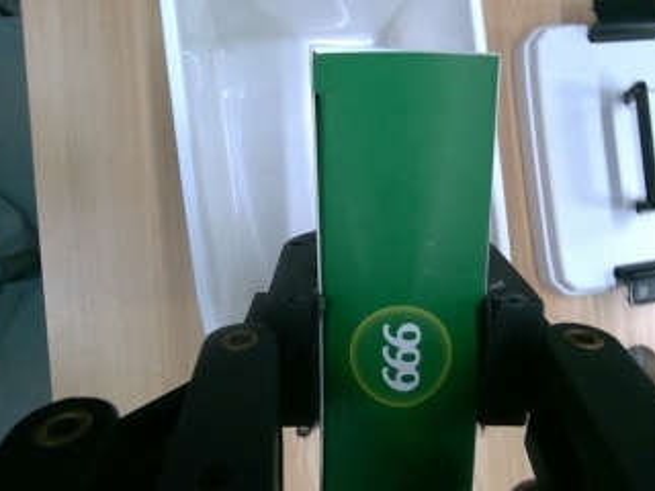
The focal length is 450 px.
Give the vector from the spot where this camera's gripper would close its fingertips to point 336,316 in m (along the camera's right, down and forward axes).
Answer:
(-0.013, 0.006, -0.031)

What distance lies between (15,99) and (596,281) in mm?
558

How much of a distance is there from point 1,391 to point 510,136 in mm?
516

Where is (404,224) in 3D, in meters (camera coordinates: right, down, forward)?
(0.014, -0.004, 0.077)

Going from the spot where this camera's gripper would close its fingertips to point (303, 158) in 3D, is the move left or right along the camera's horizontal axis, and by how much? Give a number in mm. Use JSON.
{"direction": "left", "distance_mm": 33}

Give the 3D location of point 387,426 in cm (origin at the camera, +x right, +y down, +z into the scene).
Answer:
(1.2, 3.5, 8.5)

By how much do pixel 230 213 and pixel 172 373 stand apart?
13.5 cm

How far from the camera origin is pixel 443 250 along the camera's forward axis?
78mm

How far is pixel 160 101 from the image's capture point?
14.03 inches

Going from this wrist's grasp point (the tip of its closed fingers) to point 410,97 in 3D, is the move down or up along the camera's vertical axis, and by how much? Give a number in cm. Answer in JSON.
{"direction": "up", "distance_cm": 3.1}

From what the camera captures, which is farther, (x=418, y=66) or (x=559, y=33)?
(x=559, y=33)

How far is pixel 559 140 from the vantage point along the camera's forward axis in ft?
1.203

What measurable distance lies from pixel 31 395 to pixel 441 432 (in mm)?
460

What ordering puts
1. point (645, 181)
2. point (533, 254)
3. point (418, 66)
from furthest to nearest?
point (533, 254) > point (645, 181) > point (418, 66)

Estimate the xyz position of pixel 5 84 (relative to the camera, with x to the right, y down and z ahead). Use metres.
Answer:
(-0.304, -0.152, 0.433)

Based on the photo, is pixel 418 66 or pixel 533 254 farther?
pixel 533 254

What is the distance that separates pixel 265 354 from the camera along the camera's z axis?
0.069 meters

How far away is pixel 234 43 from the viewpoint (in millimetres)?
357

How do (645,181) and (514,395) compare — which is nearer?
(514,395)

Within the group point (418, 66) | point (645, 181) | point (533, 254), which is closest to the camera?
point (418, 66)

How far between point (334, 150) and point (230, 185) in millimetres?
298

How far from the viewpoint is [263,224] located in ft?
1.197

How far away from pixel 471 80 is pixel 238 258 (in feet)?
1.013

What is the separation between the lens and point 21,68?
43.4 centimetres

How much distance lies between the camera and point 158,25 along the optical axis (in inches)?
14.01

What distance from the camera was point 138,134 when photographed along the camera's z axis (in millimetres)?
355

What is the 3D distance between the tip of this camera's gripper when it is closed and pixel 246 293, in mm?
267
